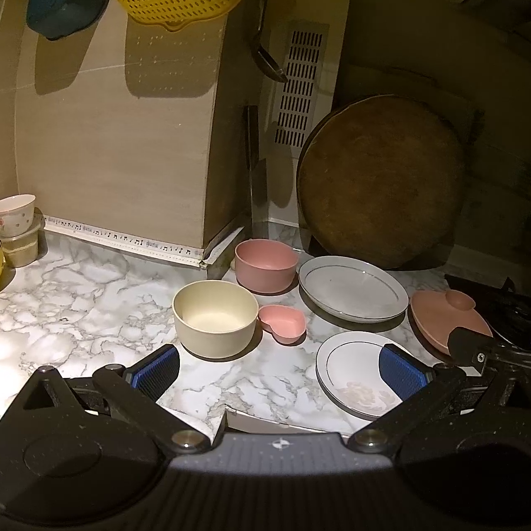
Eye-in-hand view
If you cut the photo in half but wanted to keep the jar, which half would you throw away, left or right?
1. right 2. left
1. right
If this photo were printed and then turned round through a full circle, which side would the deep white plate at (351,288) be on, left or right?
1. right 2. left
1. right
